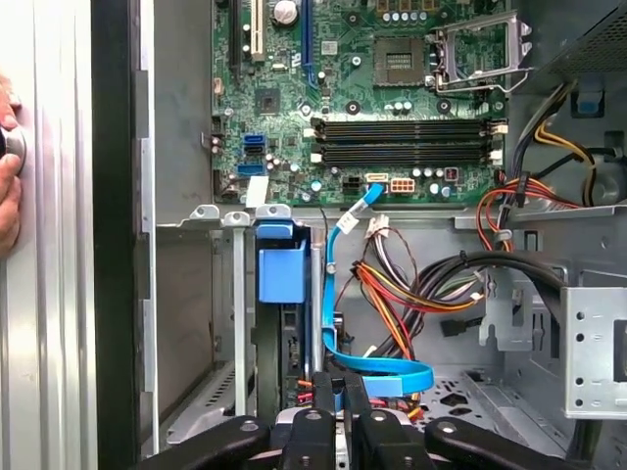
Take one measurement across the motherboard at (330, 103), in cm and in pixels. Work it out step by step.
Actual span ≈ 24.4 cm
Endpoints: (213, 103), (506, 103)
Apparent span = 506 − 213 = 293 px
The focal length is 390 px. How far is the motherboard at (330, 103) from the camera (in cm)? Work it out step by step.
Depth = focal length × actual span / apparent span = 390 × 24.4 / 293 = 32.5 cm
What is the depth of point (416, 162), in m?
0.314
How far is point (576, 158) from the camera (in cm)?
31.8
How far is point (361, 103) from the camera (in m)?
0.324
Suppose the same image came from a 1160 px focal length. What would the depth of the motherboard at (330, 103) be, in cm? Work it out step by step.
Depth = focal length × actual span / apparent span = 1160 × 24.4 / 293 = 96.6 cm
